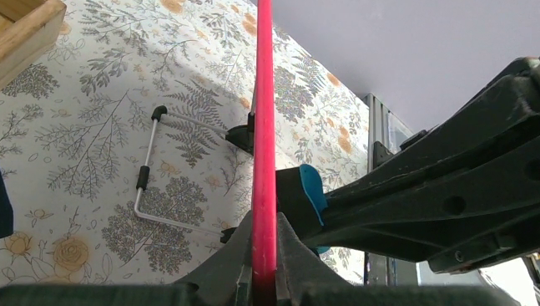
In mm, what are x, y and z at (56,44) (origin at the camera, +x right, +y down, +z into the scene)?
(-244, -123, 414)

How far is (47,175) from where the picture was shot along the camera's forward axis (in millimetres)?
323

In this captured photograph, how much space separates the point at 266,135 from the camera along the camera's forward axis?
0.112 metres

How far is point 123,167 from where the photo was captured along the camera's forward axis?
1.236 feet

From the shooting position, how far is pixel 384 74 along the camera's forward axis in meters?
0.931

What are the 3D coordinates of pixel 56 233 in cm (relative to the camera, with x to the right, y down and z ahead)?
(-18.1, 6.8, 30.0)

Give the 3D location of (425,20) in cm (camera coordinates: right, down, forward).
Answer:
(35.8, -30.4, 83.4)

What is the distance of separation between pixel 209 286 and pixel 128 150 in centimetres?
35.1

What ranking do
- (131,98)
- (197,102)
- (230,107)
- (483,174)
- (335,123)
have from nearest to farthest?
(483,174) < (131,98) < (197,102) < (230,107) < (335,123)

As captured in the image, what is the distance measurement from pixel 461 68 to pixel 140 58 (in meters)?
0.760

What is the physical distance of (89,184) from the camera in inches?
13.51

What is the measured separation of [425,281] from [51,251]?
1.854ft

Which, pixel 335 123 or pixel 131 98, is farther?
pixel 335 123

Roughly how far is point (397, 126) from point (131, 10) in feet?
2.293

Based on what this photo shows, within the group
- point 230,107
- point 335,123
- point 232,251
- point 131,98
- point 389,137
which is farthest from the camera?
point 389,137

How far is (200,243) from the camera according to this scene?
0.382 metres

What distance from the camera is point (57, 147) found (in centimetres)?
34.4

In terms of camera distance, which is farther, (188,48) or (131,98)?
(188,48)

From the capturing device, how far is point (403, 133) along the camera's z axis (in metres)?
0.957

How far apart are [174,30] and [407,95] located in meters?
0.639

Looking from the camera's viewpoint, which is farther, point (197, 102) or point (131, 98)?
point (197, 102)

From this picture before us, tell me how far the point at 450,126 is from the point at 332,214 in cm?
6.8

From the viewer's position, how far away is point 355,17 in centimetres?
85.9
